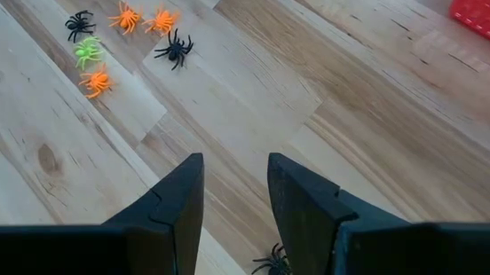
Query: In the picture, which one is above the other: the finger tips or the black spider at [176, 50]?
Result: The black spider at [176, 50]
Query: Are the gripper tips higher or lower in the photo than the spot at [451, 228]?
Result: Higher
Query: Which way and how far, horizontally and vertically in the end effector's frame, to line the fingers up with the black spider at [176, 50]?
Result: Left: 4.2 centimetres and up: 2.2 centimetres
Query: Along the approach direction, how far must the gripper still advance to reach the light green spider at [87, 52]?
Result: 17.8 centimetres
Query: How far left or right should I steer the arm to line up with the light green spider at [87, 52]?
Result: Left: 12.9 centimetres
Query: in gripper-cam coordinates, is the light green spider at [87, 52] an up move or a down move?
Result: Up
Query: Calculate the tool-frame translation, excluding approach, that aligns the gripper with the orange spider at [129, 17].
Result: Left: 8.8 centimetres and up: 4.8 centimetres
